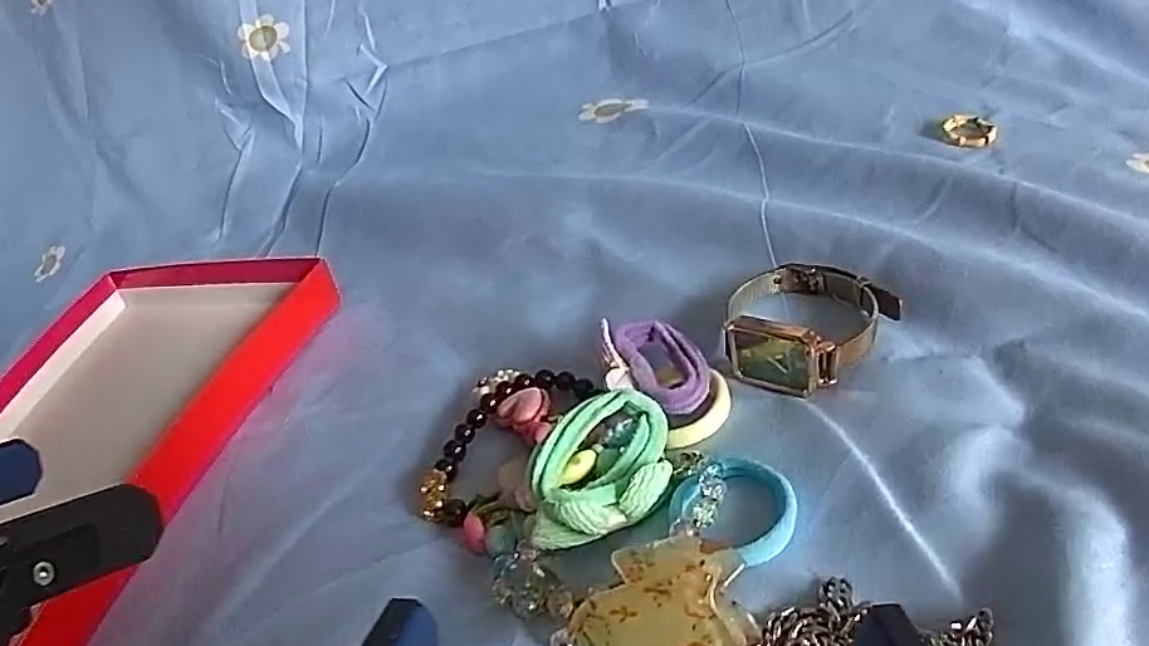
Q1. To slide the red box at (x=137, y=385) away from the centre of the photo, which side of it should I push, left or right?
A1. Right.

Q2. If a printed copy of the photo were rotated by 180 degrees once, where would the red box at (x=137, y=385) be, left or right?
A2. Right.

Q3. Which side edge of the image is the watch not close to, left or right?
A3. Left.

